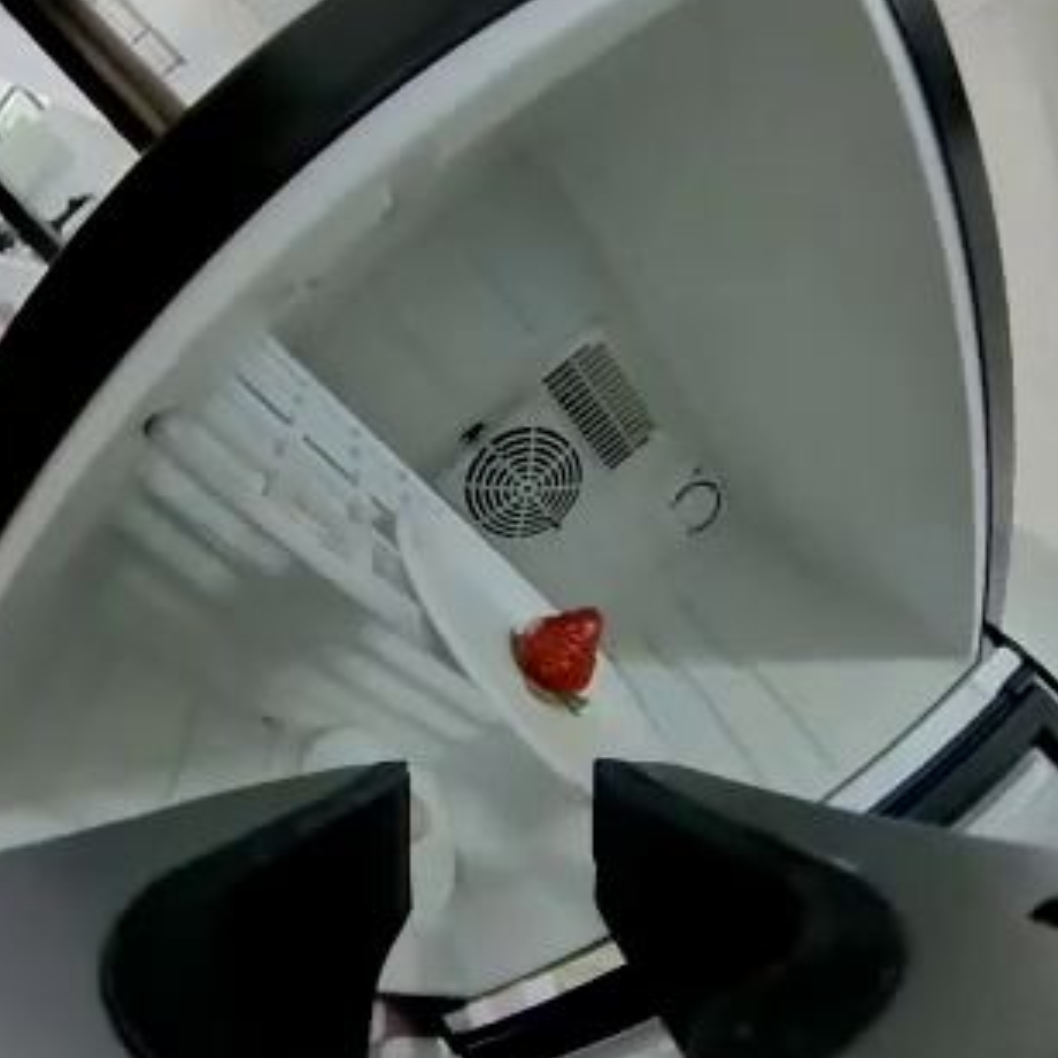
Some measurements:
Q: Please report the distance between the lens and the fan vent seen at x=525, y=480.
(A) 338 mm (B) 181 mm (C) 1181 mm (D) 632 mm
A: A
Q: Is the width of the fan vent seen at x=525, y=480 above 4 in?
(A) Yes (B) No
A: B
